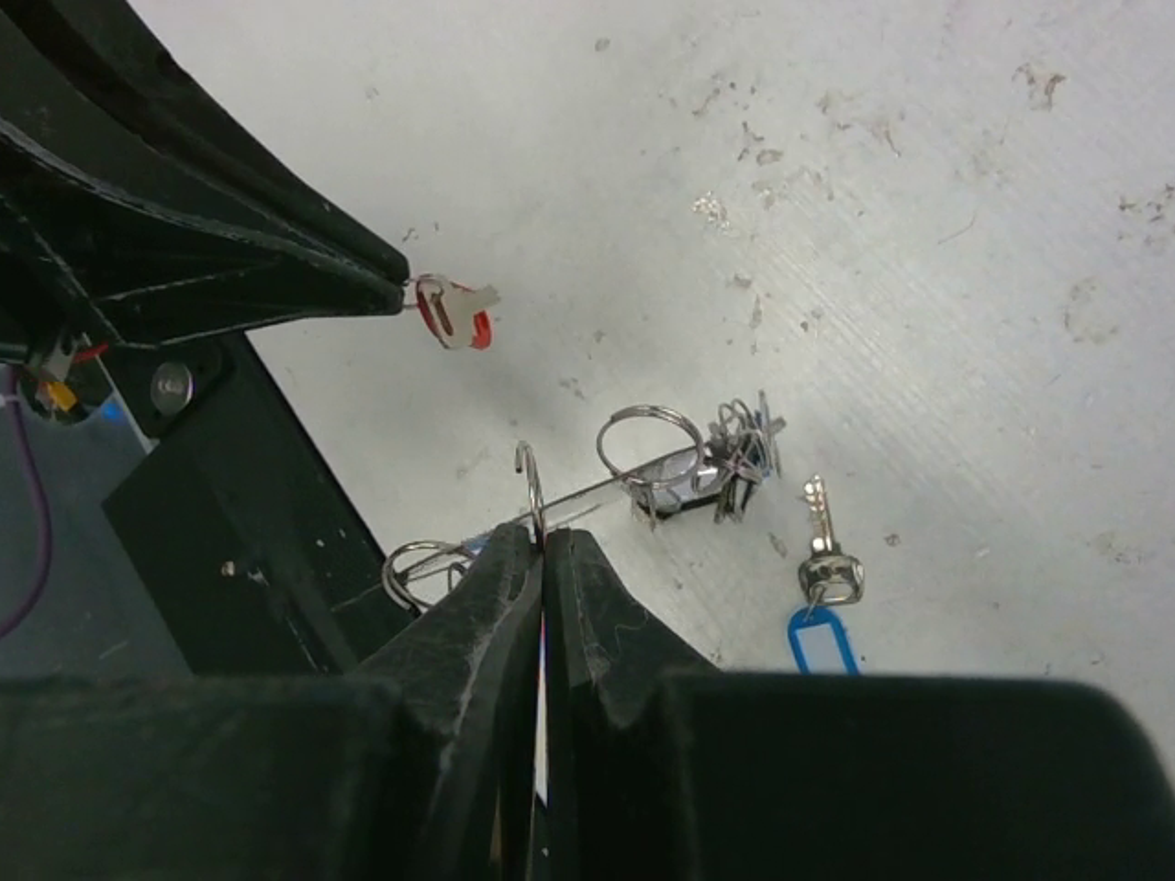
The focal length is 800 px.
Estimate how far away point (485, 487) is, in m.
0.382
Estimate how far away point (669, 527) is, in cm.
35.0
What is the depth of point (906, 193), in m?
0.324
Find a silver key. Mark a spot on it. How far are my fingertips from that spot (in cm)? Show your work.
Where the fingertips would meet: pixel (541, 537), depth ≈ 14.9 cm
Silver key: pixel (830, 573), depth ≈ 32.4 cm
Forward = object depth - fingertip depth = 32.4 - 14.9 = 17.5 cm
Right of the fingertips ≈ 11.4 cm
Down from the fingertips ≈ 3.6 cm
Total distance = √(forward² + right² + down²) = √(17.5² + 11.4² + 3.6²) = 21.2 cm
